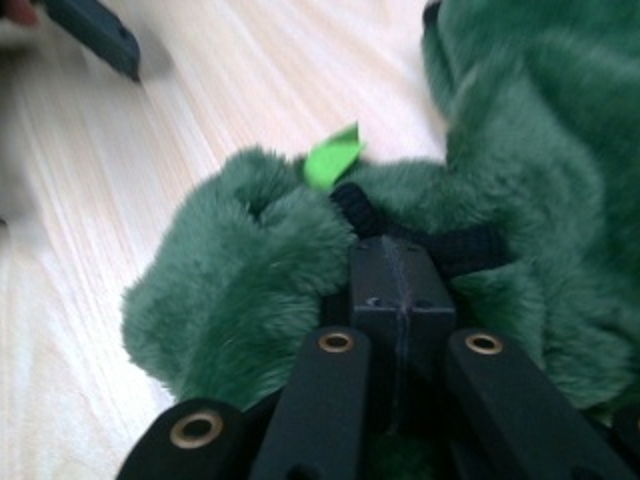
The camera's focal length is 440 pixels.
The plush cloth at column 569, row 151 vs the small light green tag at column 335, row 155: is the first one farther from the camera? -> no
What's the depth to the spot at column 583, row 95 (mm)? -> 83
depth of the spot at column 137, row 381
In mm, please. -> 132
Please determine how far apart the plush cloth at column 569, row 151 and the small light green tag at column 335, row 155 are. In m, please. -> 0.054
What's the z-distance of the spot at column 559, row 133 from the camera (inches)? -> 3.3
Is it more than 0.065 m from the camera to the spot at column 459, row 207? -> yes
